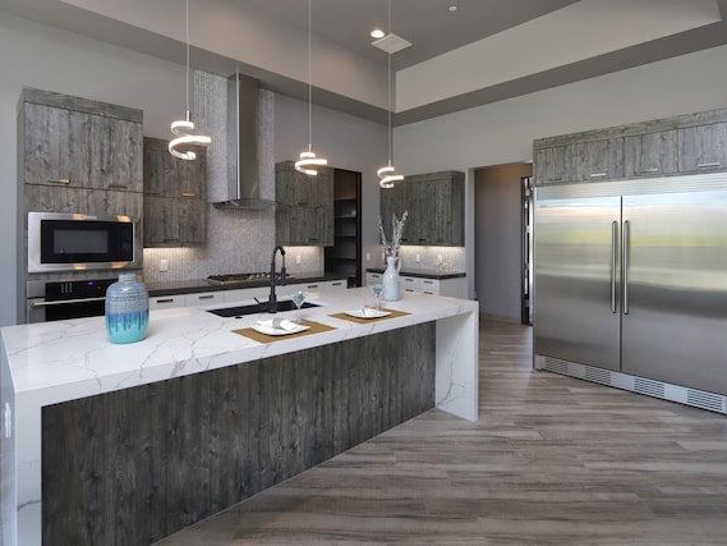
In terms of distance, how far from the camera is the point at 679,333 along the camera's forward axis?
3.68 meters

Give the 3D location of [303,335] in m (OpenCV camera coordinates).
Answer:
(-0.30, 0.31, 2.19)

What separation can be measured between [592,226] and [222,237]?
13.4 ft

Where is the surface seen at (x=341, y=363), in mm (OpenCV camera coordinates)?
(-142, 600, 2877)

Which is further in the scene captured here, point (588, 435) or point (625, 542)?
point (588, 435)

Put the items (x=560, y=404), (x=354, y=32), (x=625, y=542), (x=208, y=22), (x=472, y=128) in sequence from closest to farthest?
(x=625, y=542), (x=560, y=404), (x=208, y=22), (x=354, y=32), (x=472, y=128)

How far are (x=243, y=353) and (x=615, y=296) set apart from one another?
3608 mm

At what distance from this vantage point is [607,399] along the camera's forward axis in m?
3.82

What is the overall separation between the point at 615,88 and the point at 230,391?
5.25 m

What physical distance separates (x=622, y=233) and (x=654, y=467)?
213cm

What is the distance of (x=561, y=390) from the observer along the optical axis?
4044 millimetres

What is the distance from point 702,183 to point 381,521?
3605 mm

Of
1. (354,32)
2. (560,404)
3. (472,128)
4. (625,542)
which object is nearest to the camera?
(625,542)

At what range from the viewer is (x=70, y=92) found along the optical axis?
4.24 metres

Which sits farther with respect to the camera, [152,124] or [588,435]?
[152,124]

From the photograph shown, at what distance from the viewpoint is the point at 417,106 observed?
6346mm

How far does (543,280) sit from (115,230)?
13.7 feet

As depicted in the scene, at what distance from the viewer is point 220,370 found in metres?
2.26

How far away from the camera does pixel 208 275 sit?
5.22 m

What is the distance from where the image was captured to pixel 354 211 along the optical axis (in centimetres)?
724

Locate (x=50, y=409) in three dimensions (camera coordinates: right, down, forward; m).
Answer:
(-1.22, 0.53, 1.73)

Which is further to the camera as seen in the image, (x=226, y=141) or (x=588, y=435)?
(x=226, y=141)

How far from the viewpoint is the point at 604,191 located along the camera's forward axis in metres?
4.08
